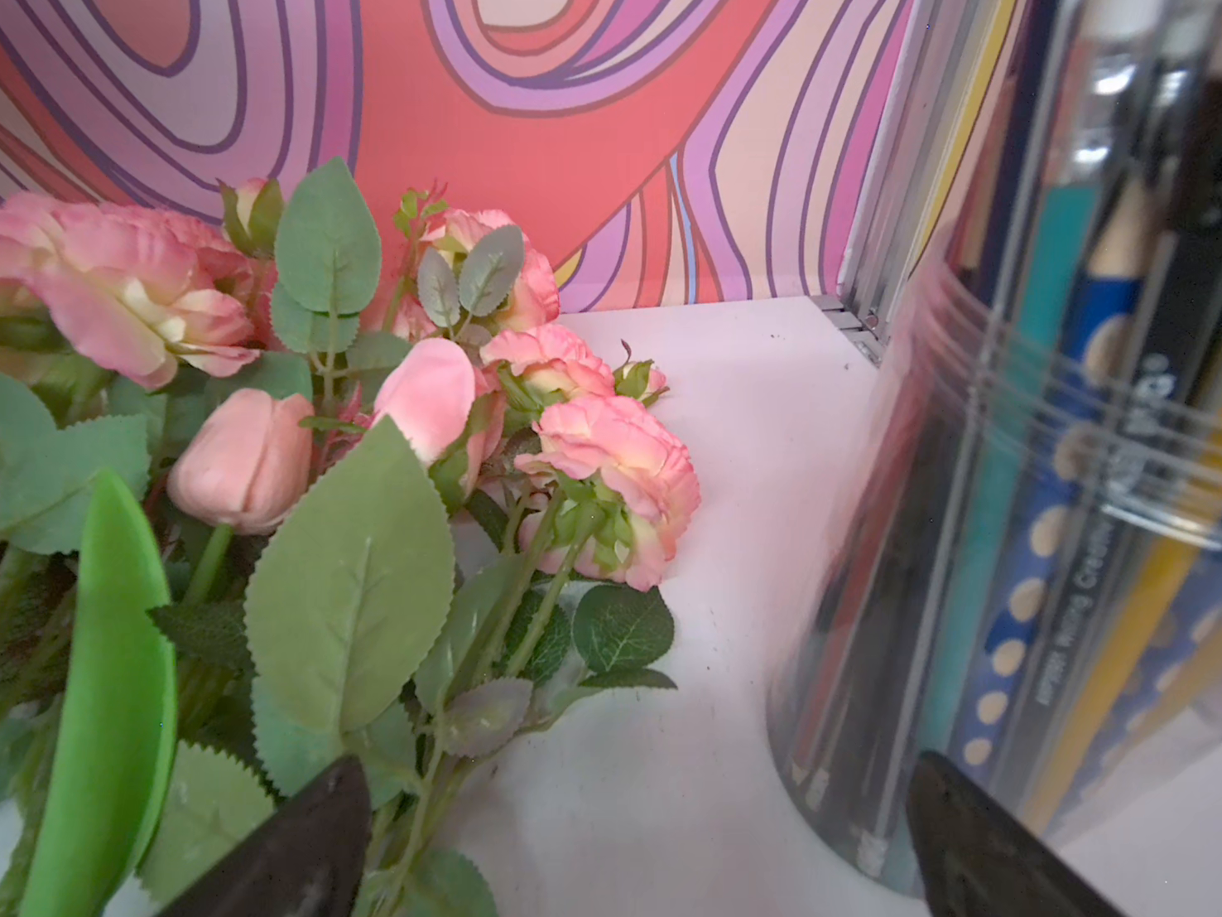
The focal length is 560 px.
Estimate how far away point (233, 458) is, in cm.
16.2
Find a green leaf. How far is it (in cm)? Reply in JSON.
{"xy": [451, 904], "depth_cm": 14.2}
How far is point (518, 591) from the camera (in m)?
0.19
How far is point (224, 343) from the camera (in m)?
0.19
